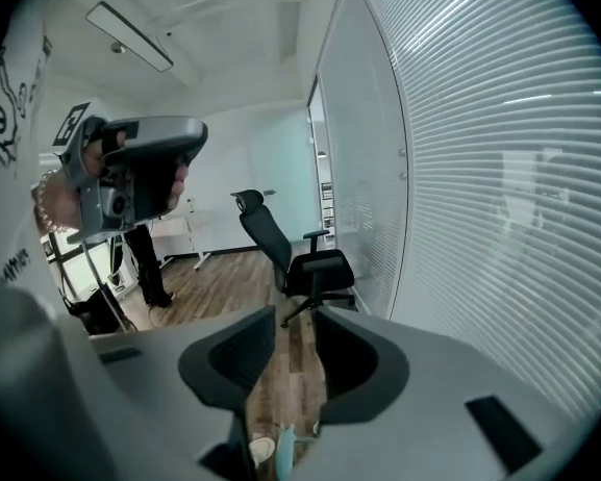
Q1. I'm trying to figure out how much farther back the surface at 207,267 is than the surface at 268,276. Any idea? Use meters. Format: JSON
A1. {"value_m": 0.37}

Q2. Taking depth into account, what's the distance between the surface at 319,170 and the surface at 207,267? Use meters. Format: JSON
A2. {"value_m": 2.54}

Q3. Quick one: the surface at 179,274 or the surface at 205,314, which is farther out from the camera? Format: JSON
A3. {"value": "surface at 179,274"}

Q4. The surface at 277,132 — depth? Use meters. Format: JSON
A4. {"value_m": 2.21}

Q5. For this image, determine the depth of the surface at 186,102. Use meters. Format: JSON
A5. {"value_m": 1.81}

